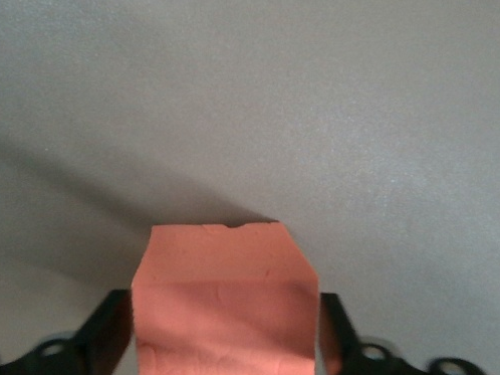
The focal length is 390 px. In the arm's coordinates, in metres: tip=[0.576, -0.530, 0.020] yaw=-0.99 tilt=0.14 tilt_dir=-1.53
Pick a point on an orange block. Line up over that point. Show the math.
Orange block: at (224, 314)
Going straight down, the gripper lands at: (224, 320)
Offset right in the picture: about -0.001 m
Offset up in the picture: about 0.022 m
Picture right, in the arm's axes = (cos(yaw), sin(yaw)) = (cos(-0.99), sin(-0.99)) = (0.549, -0.836)
Picture up, in the arm's axes = (-sin(yaw), cos(yaw)) = (0.836, 0.549)
Move = offset right * picture right + offset up * picture up = -0.001 * (0.549, -0.836) + 0.022 * (0.836, 0.549) = (0.018, 0.013) m
New position = tip + move = (0.576, -0.530) + (0.018, 0.013) = (0.594, -0.517) m
Length of the move = sqrt(0.018^2 + 0.013^2) = 0.022 m
Lined up before moving (within 0.02 m)? 0.022 >= 0.02, so no
